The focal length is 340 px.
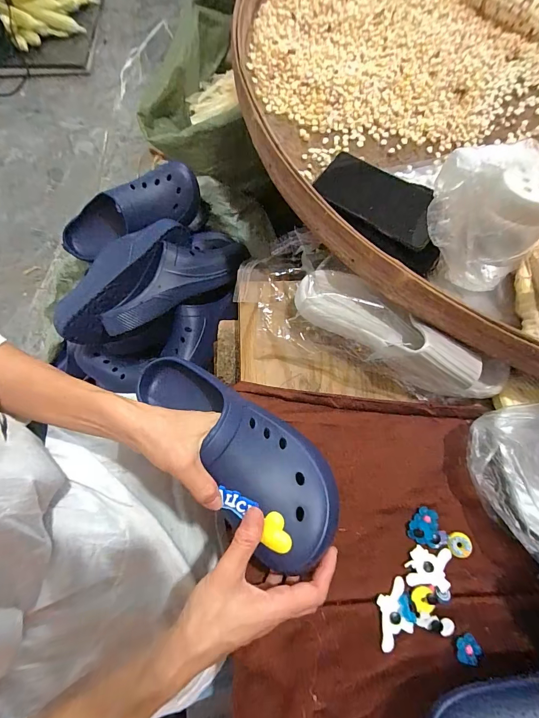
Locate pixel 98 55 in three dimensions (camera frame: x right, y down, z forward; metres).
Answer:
(-0.965, -1.728, 1.944)

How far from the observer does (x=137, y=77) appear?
5.917ft

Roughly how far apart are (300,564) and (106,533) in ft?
0.705

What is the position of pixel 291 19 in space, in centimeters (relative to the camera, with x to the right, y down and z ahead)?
(4.1, -60.8, 60.4)

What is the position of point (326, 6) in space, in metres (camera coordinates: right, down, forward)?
(0.103, -0.633, 0.604)

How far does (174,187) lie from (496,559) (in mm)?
777

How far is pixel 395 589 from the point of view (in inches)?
13.70

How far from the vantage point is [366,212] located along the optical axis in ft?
1.417

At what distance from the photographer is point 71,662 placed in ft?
1.109

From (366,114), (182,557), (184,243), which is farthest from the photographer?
(184,243)

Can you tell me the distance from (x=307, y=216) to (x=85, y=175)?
1532mm

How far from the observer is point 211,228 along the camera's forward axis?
904mm

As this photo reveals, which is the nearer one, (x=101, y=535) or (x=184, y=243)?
(x=101, y=535)

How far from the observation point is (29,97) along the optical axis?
5.762ft

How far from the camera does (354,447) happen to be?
1.315 ft

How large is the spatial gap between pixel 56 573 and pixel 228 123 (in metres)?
0.999

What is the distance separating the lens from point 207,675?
44.2cm

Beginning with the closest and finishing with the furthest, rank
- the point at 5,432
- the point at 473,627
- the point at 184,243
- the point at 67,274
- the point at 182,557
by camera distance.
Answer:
the point at 5,432
the point at 473,627
the point at 182,557
the point at 184,243
the point at 67,274

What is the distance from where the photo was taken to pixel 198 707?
86.2 cm

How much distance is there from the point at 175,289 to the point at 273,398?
1.068ft

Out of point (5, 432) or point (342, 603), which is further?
point (342, 603)

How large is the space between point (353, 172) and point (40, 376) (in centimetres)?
43.3
